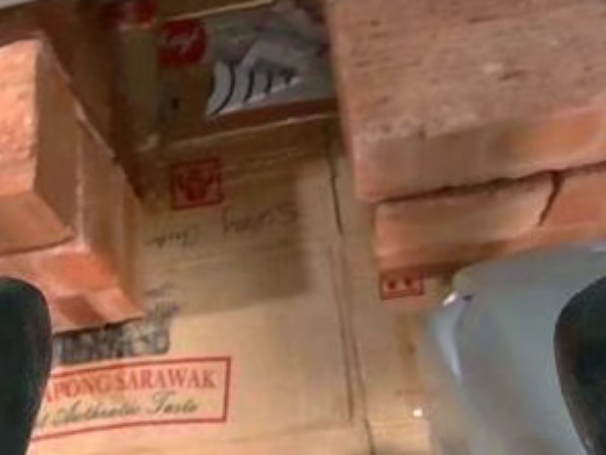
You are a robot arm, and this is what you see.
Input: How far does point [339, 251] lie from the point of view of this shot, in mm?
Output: 578 mm
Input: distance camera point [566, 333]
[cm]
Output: 9.8 cm
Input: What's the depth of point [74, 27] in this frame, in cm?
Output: 50.9 cm
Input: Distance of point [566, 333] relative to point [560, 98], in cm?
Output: 30.2 cm
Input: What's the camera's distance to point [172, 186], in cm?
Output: 61.6 cm
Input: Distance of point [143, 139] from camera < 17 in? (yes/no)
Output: No
